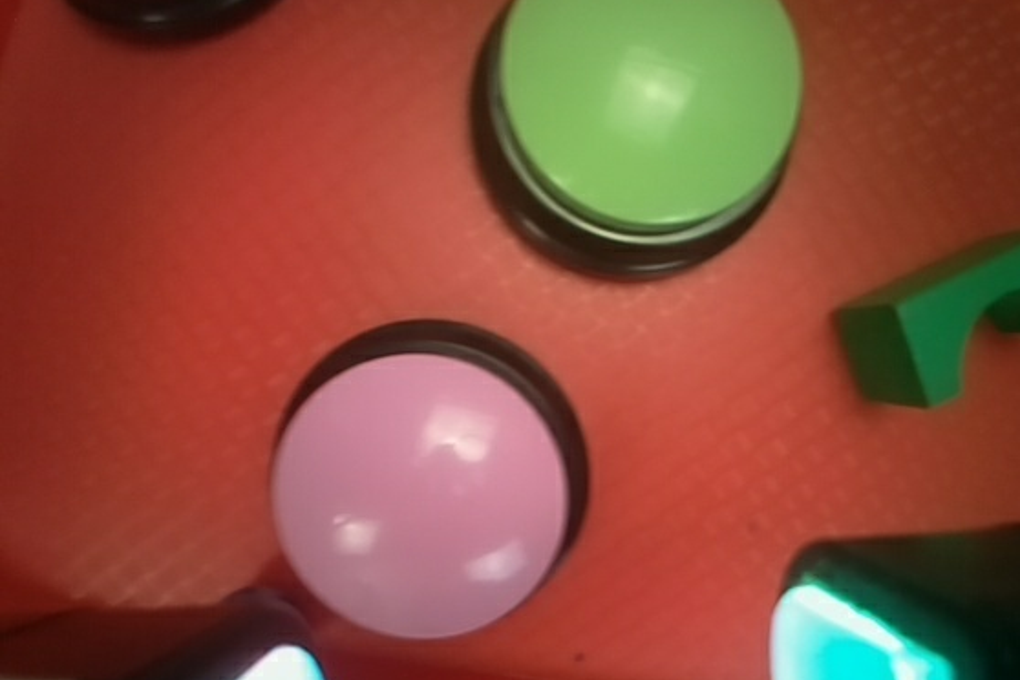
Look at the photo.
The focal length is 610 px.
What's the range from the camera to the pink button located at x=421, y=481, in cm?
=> Approximately 14.2 centimeters.
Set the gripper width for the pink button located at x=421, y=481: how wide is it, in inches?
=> Roughly 2.8 inches.
